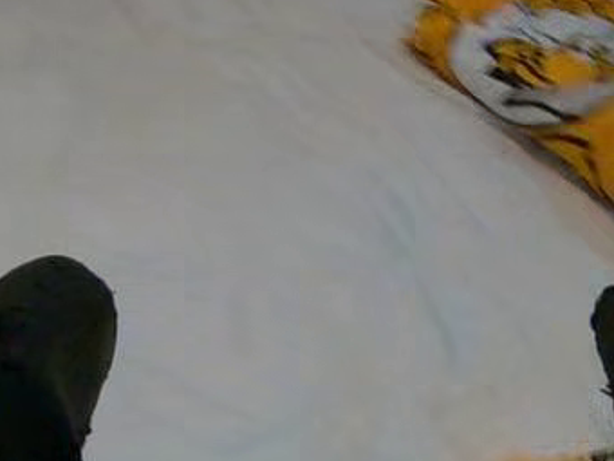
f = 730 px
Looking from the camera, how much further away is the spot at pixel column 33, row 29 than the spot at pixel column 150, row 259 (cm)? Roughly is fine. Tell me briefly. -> By about 27 centimeters.
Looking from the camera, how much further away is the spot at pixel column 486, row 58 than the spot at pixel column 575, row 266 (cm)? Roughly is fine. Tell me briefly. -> By about 17 centimeters.
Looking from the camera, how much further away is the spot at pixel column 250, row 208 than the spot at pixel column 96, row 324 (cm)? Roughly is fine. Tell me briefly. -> By about 39 centimeters.
